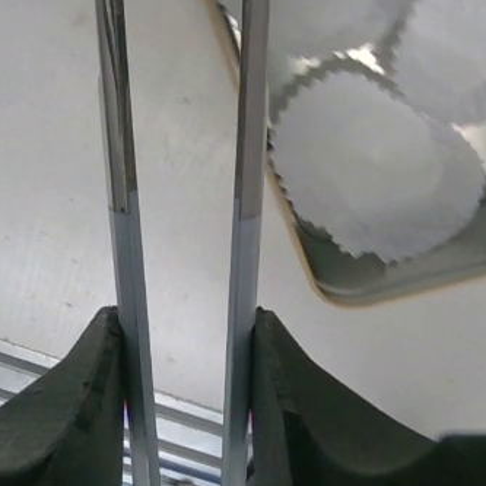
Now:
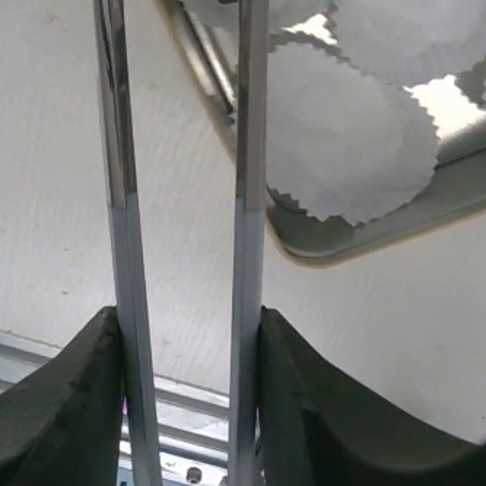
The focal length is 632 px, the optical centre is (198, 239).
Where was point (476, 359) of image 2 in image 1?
[484, 394]
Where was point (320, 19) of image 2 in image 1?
[372, 46]
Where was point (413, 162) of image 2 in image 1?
[452, 200]
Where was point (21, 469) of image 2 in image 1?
on the gripper
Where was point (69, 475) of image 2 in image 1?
on the gripper
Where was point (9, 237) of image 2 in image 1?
[14, 244]
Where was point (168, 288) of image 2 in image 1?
[179, 306]
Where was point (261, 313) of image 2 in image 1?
on the gripper
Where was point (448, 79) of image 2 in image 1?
out of view
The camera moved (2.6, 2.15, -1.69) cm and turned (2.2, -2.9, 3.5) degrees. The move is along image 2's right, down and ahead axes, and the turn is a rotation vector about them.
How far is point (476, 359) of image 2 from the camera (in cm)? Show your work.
Same point in image 1: (484, 394)
Lens distortion: small
Without the rotation = (484, 394) rotated by (-2.2, 2.9, -3.5) degrees = (537, 405)
Parallax in x = 537 - 476 = 61 px
Pixels from centre = 537 - 198 = 339 px
Depth = (focal length * move right - pixels from centre * move ahead) / parallax = (632 * 2.6 - 339 * (-1.69)) / 61 = (1643.2 - (-572.91)) / 61 = 2216.11 / 61 = 36.3 cm
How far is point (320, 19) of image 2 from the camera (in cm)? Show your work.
Same point in image 1: (372, 46)
Lens distortion: small
Without the rotation = (372, 46) rotated by (-2.2, 2.9, -3.5) degrees = (393, 58)
Parallax in x = 393 - 320 = 73 px
Pixels from centre = 393 - 198 = 195 px
Depth = (focal length * move right - pixels from centre * move ahead) / parallax = (632 * 2.6 - 195 * (-1.69)) / 73 = (1643.2 - (-329.55)) / 73 = 1972.75 / 73 = 27.0 cm
